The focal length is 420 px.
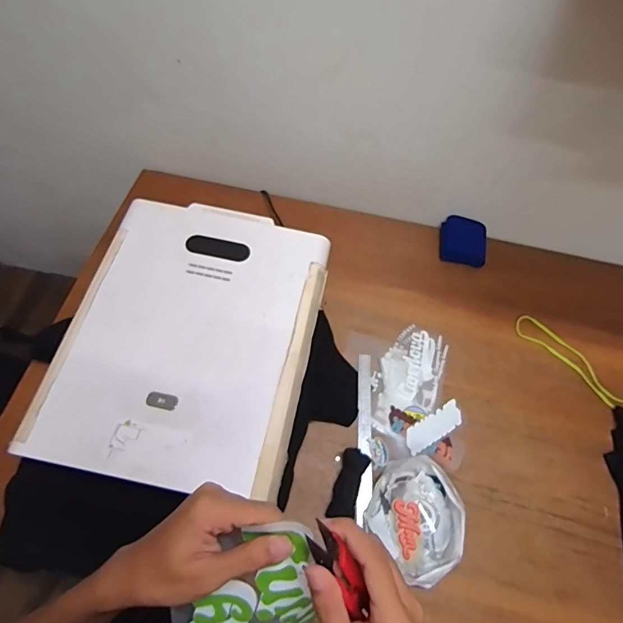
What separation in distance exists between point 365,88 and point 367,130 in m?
0.094

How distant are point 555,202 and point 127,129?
1435mm

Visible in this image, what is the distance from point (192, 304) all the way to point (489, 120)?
2.391 ft

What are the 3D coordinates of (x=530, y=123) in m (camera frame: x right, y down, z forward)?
(0.464, -0.398, 0.909)

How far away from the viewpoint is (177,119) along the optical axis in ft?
3.343

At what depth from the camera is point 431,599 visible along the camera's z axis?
706 mm

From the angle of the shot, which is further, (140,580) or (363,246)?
(363,246)

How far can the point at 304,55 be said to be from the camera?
871 mm

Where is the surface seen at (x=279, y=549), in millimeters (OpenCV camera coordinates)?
(-22, 163, 285)

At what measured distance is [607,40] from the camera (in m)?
0.757

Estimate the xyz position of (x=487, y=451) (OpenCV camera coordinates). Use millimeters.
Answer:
(350, 278, 841)

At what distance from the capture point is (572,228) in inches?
43.34

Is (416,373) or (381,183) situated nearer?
(416,373)

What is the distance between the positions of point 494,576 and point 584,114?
0.901 metres

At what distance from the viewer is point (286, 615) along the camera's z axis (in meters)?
0.306

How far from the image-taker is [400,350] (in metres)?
0.927

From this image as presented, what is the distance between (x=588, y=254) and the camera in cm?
114.9

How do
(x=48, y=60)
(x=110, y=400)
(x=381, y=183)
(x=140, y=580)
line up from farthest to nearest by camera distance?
(x=48, y=60) > (x=381, y=183) > (x=110, y=400) > (x=140, y=580)

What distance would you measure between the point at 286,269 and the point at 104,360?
1.133 feet

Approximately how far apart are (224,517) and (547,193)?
1067mm

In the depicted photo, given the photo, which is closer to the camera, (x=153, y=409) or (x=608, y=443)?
(x=153, y=409)

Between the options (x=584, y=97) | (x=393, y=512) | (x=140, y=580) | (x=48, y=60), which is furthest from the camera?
(x=48, y=60)

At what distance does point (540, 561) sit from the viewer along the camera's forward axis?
749 millimetres
